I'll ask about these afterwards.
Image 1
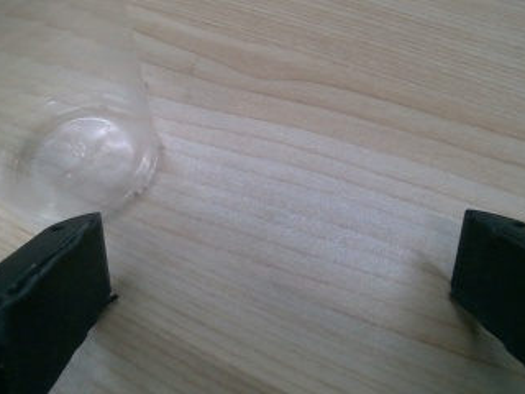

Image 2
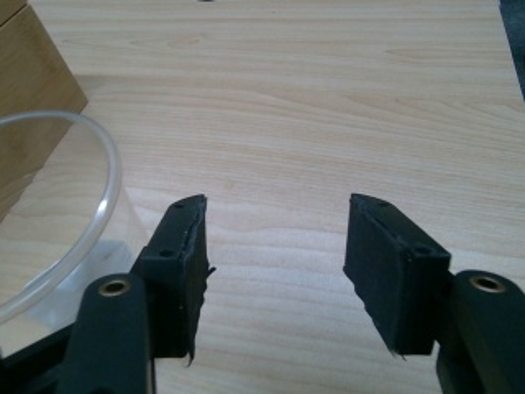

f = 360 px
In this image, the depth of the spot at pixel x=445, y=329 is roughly 72 millimetres.
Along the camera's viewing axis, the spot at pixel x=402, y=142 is 212 millimetres out.
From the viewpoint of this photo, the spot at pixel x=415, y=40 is 271 millimetres away.
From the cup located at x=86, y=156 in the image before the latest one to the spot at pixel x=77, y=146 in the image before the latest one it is 5 millimetres.
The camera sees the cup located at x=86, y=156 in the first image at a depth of 113 millimetres.
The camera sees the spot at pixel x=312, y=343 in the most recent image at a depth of 150 millimetres.
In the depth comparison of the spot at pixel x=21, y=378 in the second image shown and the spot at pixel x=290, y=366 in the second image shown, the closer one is the spot at pixel x=21, y=378 in the second image shown.
